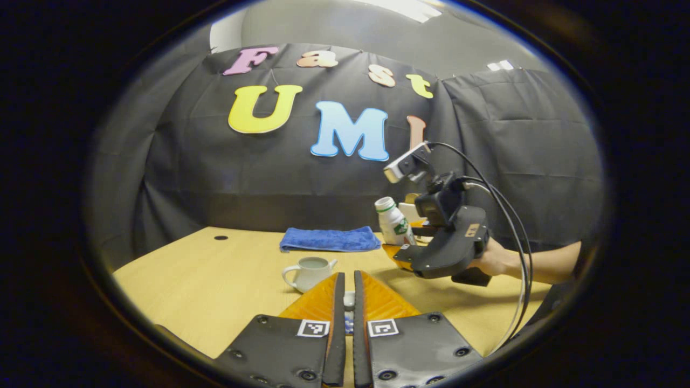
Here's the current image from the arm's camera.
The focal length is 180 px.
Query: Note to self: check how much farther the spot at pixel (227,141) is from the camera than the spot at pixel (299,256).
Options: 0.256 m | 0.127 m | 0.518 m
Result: 0.127 m
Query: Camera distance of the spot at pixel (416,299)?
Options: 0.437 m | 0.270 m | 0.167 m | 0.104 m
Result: 0.270 m
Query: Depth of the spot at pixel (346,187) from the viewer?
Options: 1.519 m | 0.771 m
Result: 0.771 m
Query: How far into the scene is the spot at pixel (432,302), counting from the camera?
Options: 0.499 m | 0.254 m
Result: 0.254 m
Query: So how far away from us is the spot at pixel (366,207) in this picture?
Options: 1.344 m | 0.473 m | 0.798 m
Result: 0.798 m
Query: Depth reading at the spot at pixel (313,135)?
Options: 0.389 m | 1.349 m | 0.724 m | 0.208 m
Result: 0.724 m
